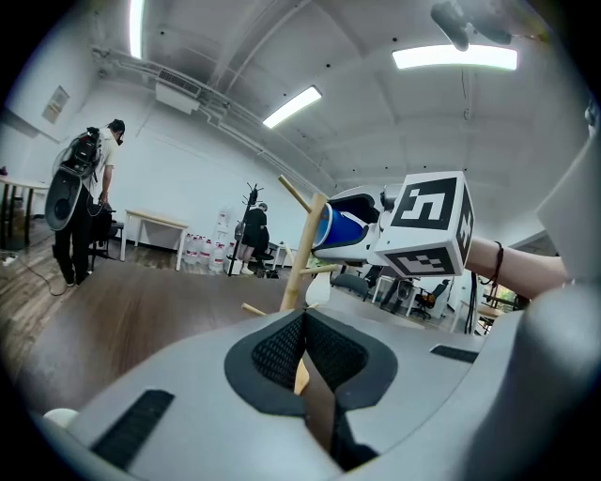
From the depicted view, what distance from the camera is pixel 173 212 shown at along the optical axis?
2222mm

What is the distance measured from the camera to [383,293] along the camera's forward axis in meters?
3.492

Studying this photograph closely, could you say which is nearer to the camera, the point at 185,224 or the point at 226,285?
the point at 226,285

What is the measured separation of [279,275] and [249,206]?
74.19 inches

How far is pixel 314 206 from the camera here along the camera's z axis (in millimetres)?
209

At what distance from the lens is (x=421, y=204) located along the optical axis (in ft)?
0.323

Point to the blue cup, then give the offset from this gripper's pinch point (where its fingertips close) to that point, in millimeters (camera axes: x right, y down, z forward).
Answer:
(343, 228), offset (55, -69, 100)

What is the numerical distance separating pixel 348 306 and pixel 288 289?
1.991 feet

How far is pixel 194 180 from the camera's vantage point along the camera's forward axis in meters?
2.384

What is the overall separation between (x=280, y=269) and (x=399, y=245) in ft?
13.607

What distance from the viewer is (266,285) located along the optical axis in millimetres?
671

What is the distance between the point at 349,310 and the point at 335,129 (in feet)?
11.929

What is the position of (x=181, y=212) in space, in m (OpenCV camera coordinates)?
(-2.416, -0.525, 2.337)

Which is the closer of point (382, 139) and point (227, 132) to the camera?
point (227, 132)

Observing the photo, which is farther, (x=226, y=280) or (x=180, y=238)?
(x=180, y=238)

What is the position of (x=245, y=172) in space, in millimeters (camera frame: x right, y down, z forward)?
(-1340, -1590, 3083)

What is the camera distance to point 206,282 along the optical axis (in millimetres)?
480

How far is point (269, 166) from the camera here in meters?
3.494
